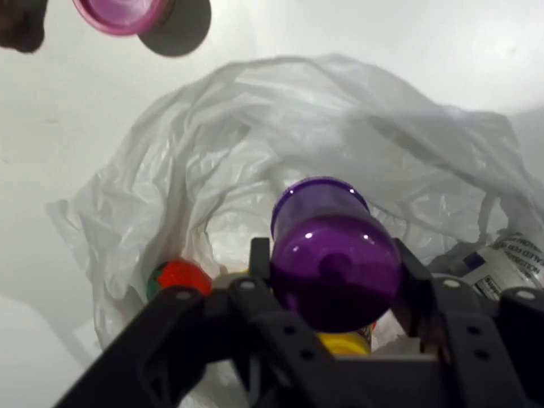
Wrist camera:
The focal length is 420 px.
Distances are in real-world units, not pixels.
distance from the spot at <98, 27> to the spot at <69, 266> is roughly 19.6 cm
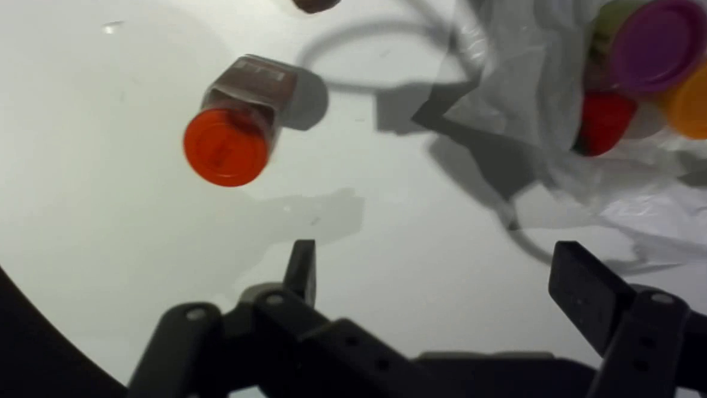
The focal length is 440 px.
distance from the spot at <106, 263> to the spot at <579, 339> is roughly 47.1 cm
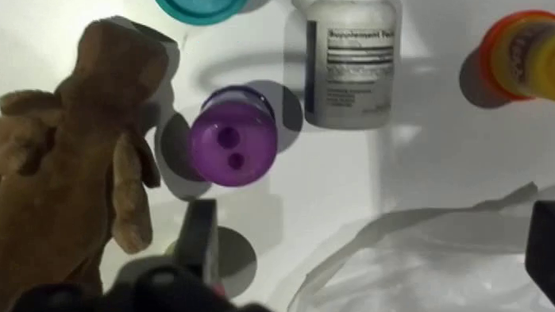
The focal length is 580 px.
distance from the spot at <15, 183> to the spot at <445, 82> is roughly 24.5 cm
